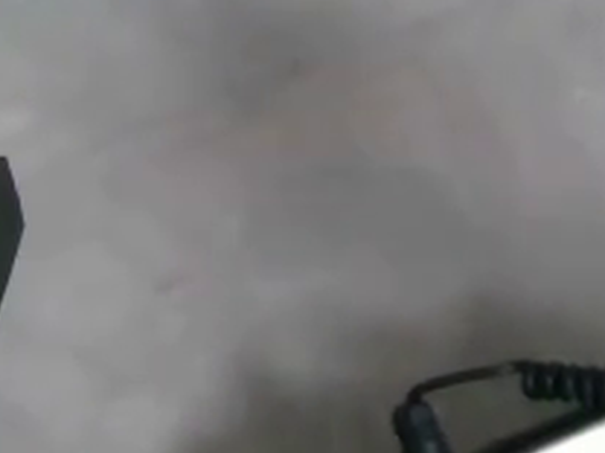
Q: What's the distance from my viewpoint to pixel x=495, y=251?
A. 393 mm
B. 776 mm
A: B. 776 mm
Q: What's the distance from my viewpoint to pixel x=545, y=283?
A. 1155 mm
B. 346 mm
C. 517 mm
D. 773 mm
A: D. 773 mm
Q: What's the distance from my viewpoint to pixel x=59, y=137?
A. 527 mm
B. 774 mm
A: B. 774 mm
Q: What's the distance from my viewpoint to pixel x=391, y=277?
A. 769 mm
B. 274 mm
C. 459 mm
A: A. 769 mm
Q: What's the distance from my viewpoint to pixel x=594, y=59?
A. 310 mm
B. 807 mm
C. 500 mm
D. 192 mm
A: B. 807 mm
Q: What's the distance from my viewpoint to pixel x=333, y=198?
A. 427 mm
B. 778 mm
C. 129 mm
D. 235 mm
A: B. 778 mm
